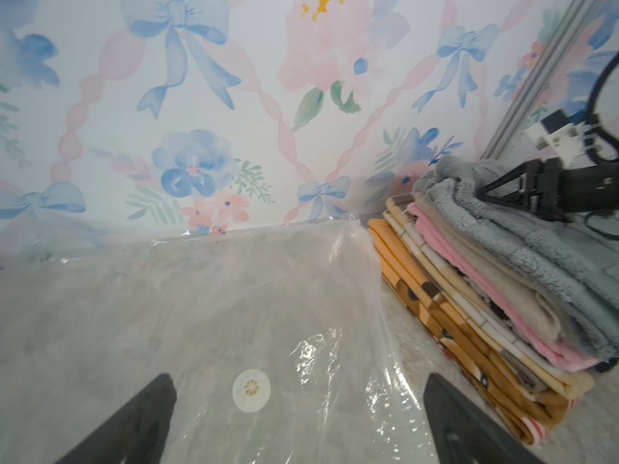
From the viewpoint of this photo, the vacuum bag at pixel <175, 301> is 44.8 centimeters away.
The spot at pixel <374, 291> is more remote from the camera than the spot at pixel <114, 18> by 18.4 centimeters.
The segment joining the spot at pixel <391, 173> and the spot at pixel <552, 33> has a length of 44.2 centimeters.
